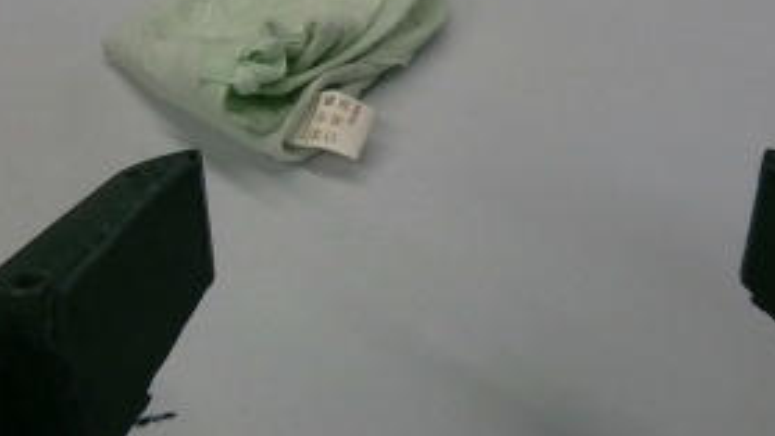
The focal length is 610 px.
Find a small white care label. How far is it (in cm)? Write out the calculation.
Position in the image: (337, 120)
Endpoints: (326, 147), (346, 96)
Apparent size = √((346 − 326)² + (147 − 96)²) = 55 px
Actual size ≈ 1.8 cm
Distance from the camera = focal length × actual size / apparent size = 610 × 1.8 / 55 = 20.0 cm
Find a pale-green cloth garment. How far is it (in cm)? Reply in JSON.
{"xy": [284, 54], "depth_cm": 20.0}
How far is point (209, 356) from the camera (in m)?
0.15
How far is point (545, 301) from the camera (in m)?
0.15
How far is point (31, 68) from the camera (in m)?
0.24
